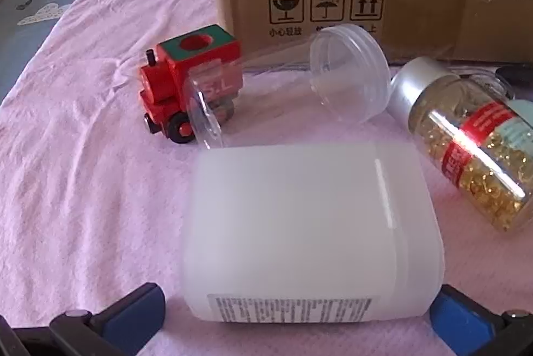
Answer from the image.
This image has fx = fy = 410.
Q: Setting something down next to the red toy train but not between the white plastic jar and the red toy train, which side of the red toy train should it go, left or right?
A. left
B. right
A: A.
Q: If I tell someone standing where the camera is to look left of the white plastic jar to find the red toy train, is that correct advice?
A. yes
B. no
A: A.
